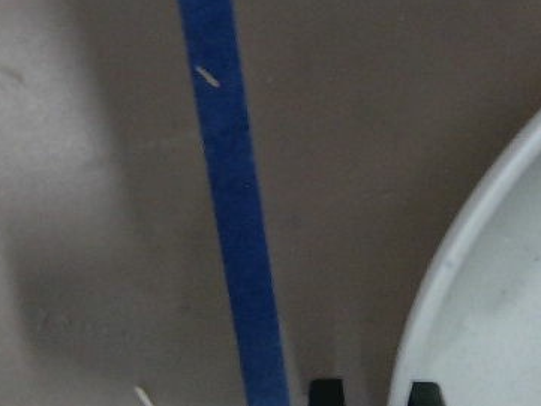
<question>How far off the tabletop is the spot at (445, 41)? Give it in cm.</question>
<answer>0.0</answer>
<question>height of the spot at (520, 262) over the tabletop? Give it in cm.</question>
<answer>2.4</answer>
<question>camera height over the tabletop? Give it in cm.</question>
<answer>14.6</answer>
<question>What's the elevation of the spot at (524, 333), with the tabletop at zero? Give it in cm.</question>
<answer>2.4</answer>
